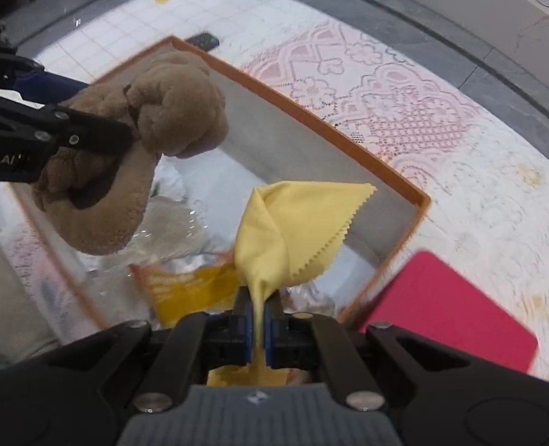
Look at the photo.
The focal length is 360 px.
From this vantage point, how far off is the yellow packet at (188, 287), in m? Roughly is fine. 0.25 meters
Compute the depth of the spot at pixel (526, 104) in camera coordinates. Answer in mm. 1053 millimeters
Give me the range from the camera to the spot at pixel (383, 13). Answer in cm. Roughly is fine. 126 centimeters
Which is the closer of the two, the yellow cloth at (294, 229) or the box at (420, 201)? The yellow cloth
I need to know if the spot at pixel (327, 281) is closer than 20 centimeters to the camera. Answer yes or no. No
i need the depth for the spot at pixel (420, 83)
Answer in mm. 459 millimeters
